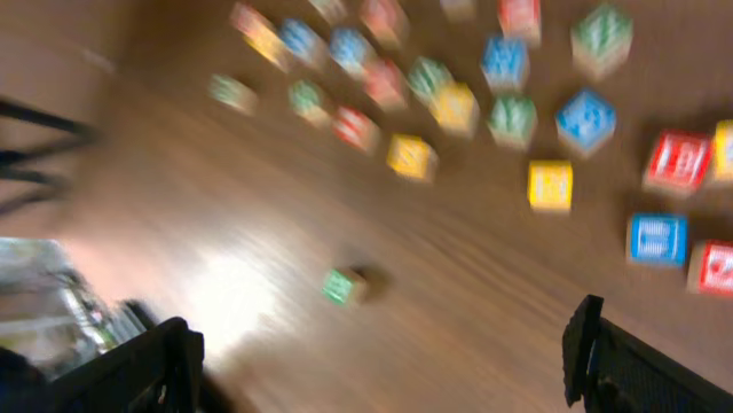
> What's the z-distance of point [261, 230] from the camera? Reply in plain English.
The z-distance from the camera to point [261, 230] is 493 millimetres.
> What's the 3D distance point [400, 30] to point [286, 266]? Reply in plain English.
The Euclidean distance from point [400, 30] to point [286, 266] measures 310 millimetres.
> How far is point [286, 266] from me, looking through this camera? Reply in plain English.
The range from the camera to point [286, 266] is 463 millimetres.
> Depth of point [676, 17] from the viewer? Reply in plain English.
Measured from the camera, point [676, 17] is 301 millimetres away.
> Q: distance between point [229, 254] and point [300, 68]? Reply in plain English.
A straight line from point [229, 254] to point [300, 68] would be 272 millimetres long.
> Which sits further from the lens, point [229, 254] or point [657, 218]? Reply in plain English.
Of point [657, 218] and point [229, 254], the one farther from the camera is point [229, 254].
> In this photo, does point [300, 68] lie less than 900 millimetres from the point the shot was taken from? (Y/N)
Y
